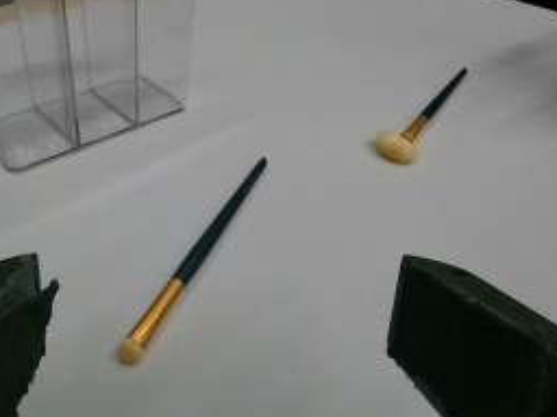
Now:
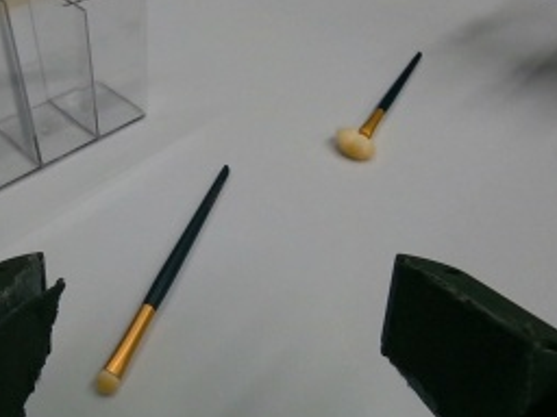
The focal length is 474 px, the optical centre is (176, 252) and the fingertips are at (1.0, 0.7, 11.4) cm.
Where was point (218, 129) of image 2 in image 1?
[257, 124]
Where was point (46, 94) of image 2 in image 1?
[90, 84]
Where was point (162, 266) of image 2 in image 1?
[193, 245]
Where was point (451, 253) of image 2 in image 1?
[492, 258]
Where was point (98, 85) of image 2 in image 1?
[141, 79]
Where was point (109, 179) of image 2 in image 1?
[145, 164]
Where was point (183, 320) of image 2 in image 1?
[209, 304]
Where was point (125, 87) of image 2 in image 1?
[166, 83]
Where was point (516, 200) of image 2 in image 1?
out of view
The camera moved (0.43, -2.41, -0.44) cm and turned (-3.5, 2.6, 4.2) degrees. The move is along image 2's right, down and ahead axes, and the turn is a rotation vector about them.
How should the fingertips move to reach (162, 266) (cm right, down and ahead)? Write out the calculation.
Same point in image 1: (193, 245)
Lens distortion: small
With the camera's turn undone = (193, 245) rotated by (3.5, -2.6, -4.2) degrees = (170, 216)
Shift in y = 216 - 266 = -50 px
Pixels from centre = 216 - 252 = -36 px
Depth = (focal length * move down - pixels from centre * move ahead) / shift = (474 * (-2.41) - (-36) * (-0.44)) / (-50) = (-1142.34 - 15.84) / (-50) = -1158.18 / (-50) = 23.2 cm
Right of the camera = (x - centre x) * depth / focal length = (162 - 176) * 23.2 / 474 = -0.7 cm
Down from the camera = (y - centre y) * depth / focal length = (266 - 252) * 23.2 / 474 = 0.7 cm
From the fingertips = (right, down, depth) - fingertips = (-0.7, 0.7, 23.2) - (1.0, 0.7, 11.4) = (-1.7, 0.0, 11.8) cm
Would the fingertips close on that exact spot? no
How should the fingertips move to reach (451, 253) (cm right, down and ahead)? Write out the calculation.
Same point in image 1: (492, 258)
Lens distortion: small
With the camera's turn undone = (492, 258) rotated by (3.5, -2.6, -4.2) degrees = (461, 207)
Shift in y = 207 - 253 = -46 px
Pixels from centre = 207 - 252 = -45 px
Depth = (focal length * move down - pixels from centre * move ahead) / shift = (474 * (-2.41) - (-45) * (-0.44)) / (-46) = (-1142.34 - 19.8) / (-46) = -1162.14 / (-46) = 25.3 cm
Right of the camera = (x - centre x) * depth / focal length = (451 - 176) * 25.3 / 474 = 14.7 cm
Down from the camera = (y - centre y) * depth / focal length = (253 - 252) * 25.3 / 474 = 0.1 cm
From the fingertips = (right, down, depth) - fingertips = (14.7, 0.1, 25.3) - (1.0, 0.7, 11.4) = (13.7, -0.6, 13.9) cm
Would the fingertips close on that exact spot? no
